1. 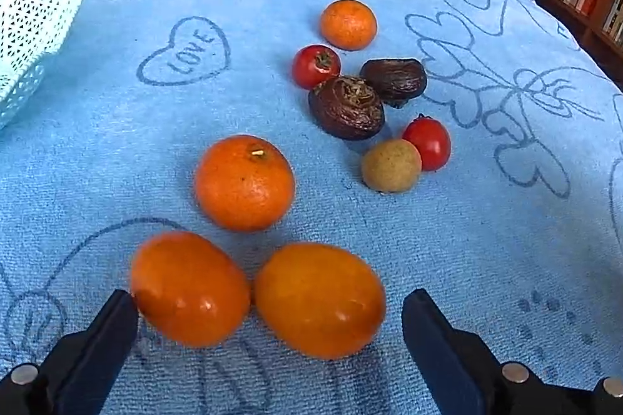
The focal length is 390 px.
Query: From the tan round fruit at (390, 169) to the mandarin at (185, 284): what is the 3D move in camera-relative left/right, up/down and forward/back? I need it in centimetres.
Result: left 7.9 centimeters, down 3.8 centimeters, back 5.5 centimeters
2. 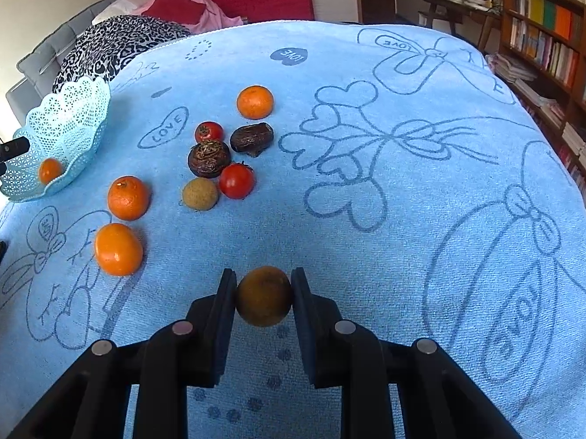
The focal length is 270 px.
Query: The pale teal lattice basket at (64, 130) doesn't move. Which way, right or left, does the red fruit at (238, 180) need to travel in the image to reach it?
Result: left
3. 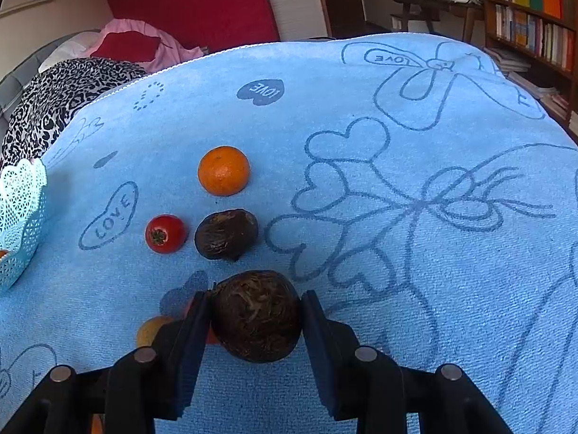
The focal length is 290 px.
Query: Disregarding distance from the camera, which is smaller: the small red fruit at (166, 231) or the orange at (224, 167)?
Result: the small red fruit
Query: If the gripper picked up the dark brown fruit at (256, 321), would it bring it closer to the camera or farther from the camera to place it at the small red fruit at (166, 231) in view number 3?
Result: farther
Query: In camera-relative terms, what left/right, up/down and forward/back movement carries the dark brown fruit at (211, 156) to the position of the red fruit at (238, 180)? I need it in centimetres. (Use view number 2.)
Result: right 2.6 centimeters, down 2.4 centimeters, back 2.6 centimeters
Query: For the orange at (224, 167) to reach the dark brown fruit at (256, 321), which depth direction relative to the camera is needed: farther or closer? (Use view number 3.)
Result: closer
